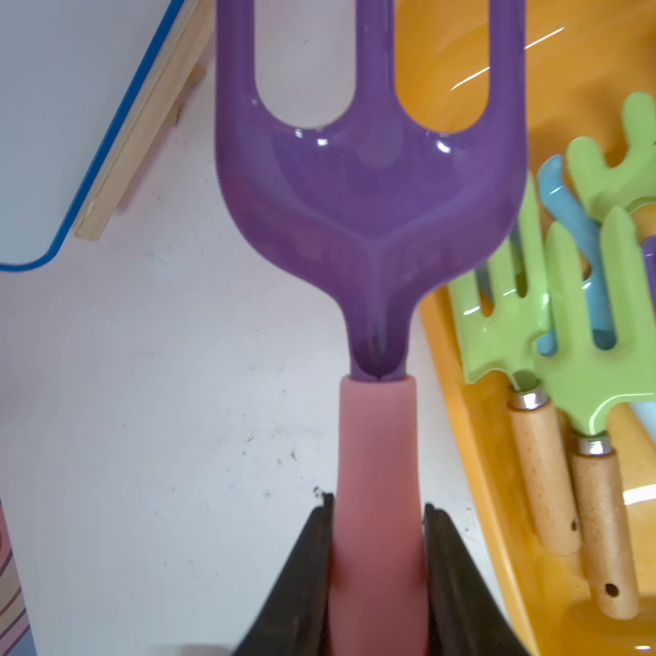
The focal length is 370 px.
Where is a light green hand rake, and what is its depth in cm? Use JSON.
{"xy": [496, 340], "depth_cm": 17.2}
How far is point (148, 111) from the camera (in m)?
0.23
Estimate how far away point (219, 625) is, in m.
0.27
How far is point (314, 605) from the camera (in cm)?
6.5
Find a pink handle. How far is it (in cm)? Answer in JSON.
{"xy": [379, 593], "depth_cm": 7.2}
